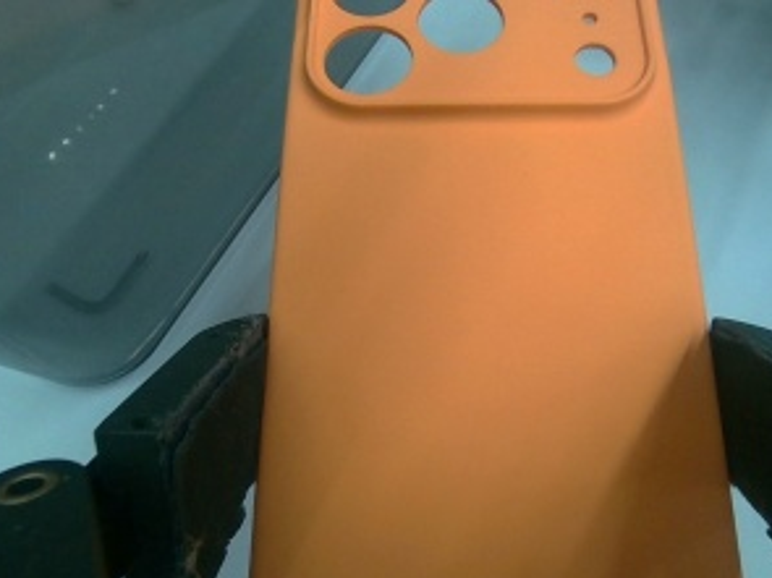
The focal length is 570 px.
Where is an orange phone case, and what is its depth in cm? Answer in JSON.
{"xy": [495, 487], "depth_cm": 8.3}
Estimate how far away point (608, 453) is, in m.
0.084
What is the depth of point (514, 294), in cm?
9.1
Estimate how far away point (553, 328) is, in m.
0.089
